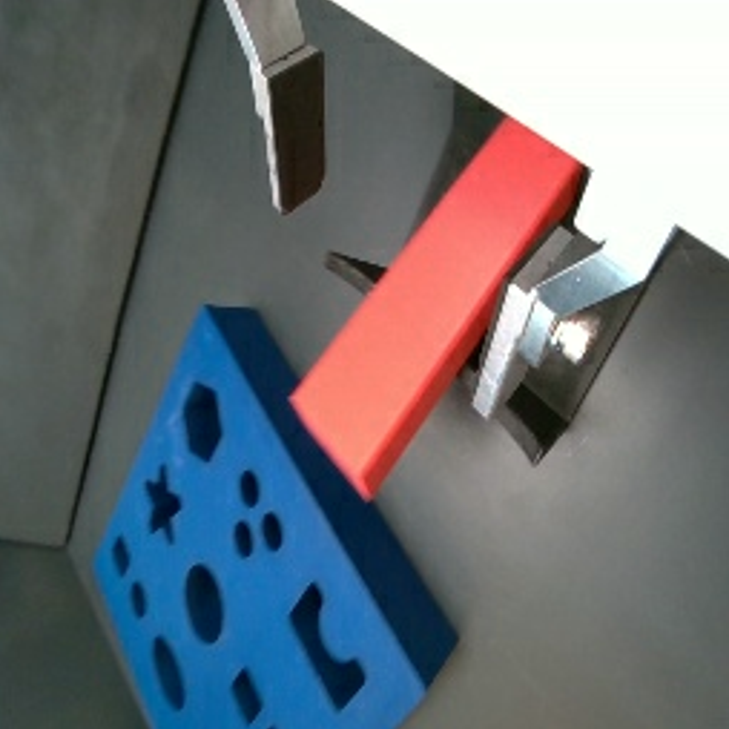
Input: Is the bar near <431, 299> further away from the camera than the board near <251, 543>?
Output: no
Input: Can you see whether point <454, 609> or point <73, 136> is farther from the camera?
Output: point <73, 136>
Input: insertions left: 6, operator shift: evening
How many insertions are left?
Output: 6 insertions
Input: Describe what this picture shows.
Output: A close-up view shows gripper fingers near a long red block, with a blue board full of cut-out holes on a grey surface.
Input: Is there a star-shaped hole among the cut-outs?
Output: Yes, there is.
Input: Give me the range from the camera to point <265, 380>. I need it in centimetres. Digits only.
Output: 30.3
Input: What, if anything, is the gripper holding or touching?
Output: The gripper appears to be touching a long red block with one of its fingers.
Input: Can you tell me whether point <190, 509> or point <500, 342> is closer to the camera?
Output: point <500, 342>
